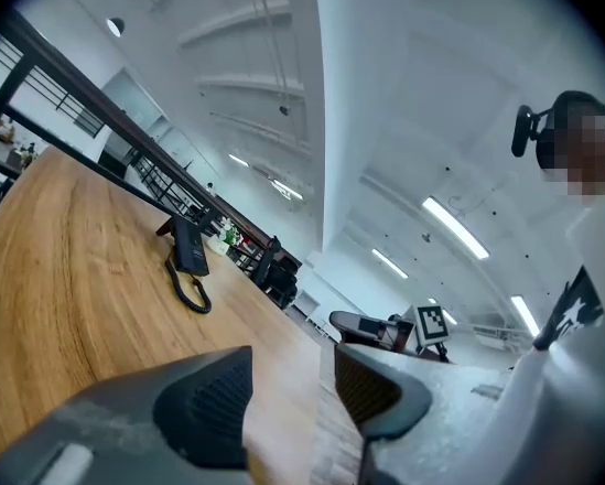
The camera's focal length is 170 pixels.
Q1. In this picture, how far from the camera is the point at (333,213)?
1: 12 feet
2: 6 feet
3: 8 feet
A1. 1

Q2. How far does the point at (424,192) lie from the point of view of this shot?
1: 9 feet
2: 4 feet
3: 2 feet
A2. 1

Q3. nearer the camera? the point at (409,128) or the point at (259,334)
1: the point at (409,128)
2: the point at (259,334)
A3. 2

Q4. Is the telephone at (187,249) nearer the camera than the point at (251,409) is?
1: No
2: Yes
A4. 1

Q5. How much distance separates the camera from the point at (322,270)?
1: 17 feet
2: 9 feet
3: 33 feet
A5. 1

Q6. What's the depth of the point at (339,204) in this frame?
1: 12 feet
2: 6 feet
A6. 1

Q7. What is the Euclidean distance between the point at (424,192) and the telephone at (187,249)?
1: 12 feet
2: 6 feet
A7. 1

